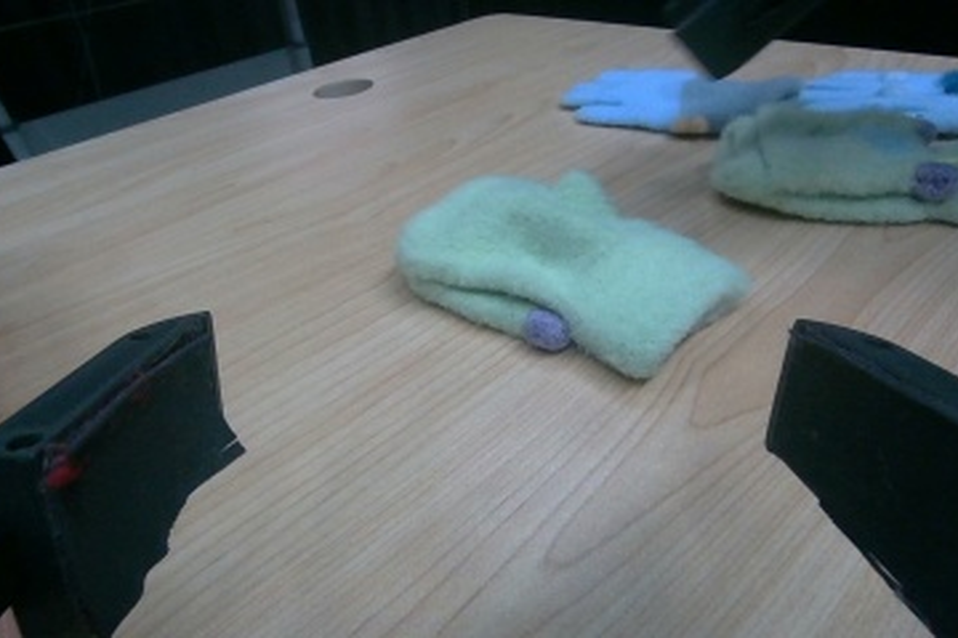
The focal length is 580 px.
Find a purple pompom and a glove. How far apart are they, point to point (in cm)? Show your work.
Purple pompom: pixel (546, 325), depth ≈ 18.1 cm
Glove: pixel (679, 102), depth ≈ 32.0 cm
Offset in the image plane ≈ 15.9 cm
Depth offset = 32.0 − 18.1 = 13.9 cm
Distance = √(offset in the image plane² + depth offset²) = √(15.9² + 13.9²) = 21.1 cm
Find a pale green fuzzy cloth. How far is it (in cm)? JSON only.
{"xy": [522, 245], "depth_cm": 20.4}
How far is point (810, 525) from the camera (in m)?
0.13
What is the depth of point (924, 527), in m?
0.07
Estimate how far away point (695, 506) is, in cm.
13.8
